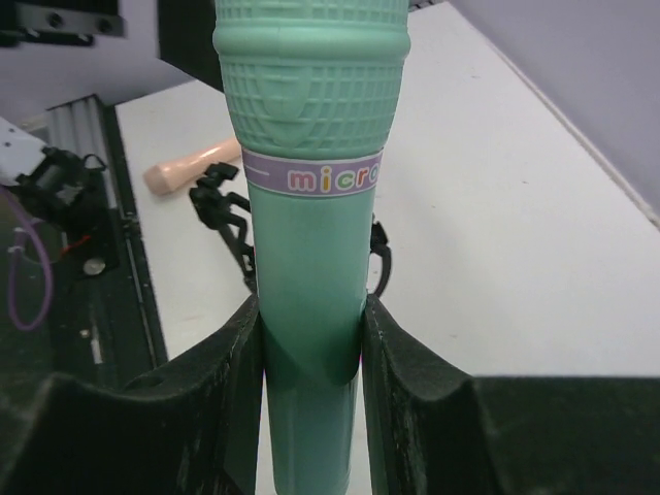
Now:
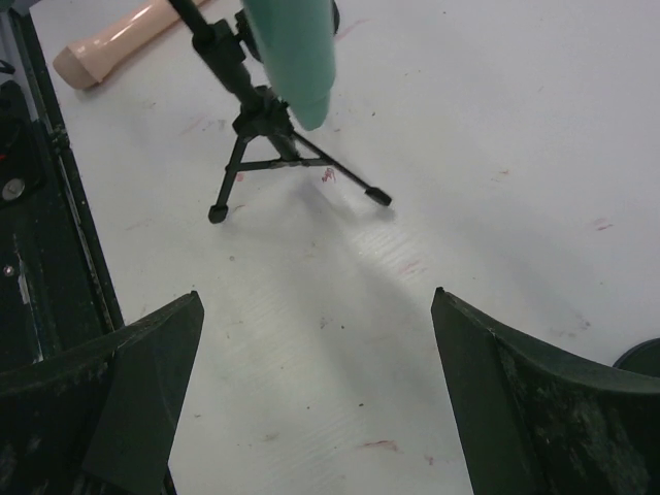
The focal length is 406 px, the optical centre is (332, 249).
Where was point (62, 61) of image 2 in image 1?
[151, 175]
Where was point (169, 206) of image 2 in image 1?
[218, 308]
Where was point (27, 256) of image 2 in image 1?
[99, 323]
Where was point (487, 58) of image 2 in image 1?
[454, 248]
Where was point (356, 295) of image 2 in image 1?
hidden
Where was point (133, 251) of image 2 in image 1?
[187, 337]
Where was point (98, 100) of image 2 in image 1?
[168, 204]
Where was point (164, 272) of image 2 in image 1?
hidden
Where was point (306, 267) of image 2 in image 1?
hidden
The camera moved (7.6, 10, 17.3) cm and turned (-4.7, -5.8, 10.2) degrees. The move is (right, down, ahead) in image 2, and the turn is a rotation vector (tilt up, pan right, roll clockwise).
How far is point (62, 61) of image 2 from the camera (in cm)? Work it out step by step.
In image 1: (151, 175)
Lens distortion: small
With the camera's turn undone = (151, 175) rotated by (4.7, 5.8, -10.2) degrees = (183, 173)
Parallax in x = 183 - 62 = 121 px
Pixels from centre = 183 - 332 = -149 px
Depth = (focal length * move right - pixels from centre * move ahead) / parallax = (406 * 7.6 - (-149) * 17.3) / 121 = (3085.6 - (-2577.7)) / 121 = 5663.3 / 121 = 46.8 cm
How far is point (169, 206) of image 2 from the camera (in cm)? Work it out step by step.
In image 1: (218, 308)
Lens distortion: small
With the camera's turn undone = (218, 308) rotated by (4.7, 5.8, -10.2) degrees = (271, 289)
Parallax in x = 271 - 169 = 102 px
Pixels from centre = 271 - 332 = -61 px
Depth = (focal length * move right - pixels from centre * move ahead) / parallax = (406 * 7.6 - (-61) * 17.3) / 102 = (3085.6 - (-1055.3)) / 102 = 4140.9 / 102 = 40.6 cm
